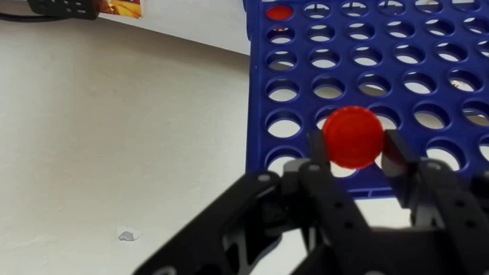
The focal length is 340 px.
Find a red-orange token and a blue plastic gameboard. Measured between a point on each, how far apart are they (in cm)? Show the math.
Red-orange token: at (353, 129), depth ~ 15.9 cm
Blue plastic gameboard: at (458, 58), depth ~ 28.7 cm
Gap across the image ~ 12.2 cm
Depth gap = 28.7 - 15.9 = 12.8 cm
Straight-line distance = sqrt(gap across the image**2 + depth gap**2) = sqrt(12.2**2 + 12.8**2) = 17.7 cm
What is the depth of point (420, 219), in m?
0.118
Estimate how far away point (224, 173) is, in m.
0.383
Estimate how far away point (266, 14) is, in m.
0.309
